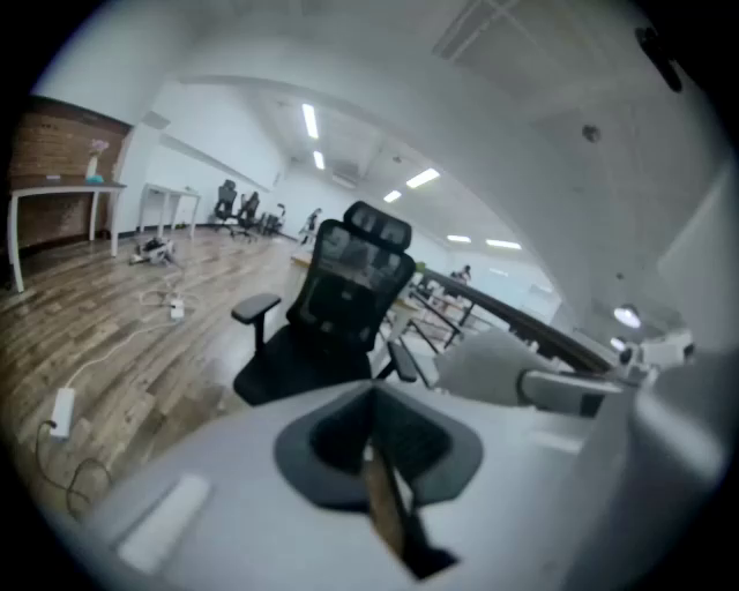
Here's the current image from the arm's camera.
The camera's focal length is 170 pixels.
The actual distance between the chair at [335, 330] and the cloth at [493, 366] is close to 0.78 m.
Along the camera's viewing axis, the cloth at [493, 366] is 0.14 m out.
The distance between the lens and the chair at [335, 330] is 0.85 m.
The distance of the surface at [270, 314] from the surface at [228, 172] is about 3.84 m.
The surface at [253, 277] and the surface at [322, 263] sit about 1.83 m from each other.
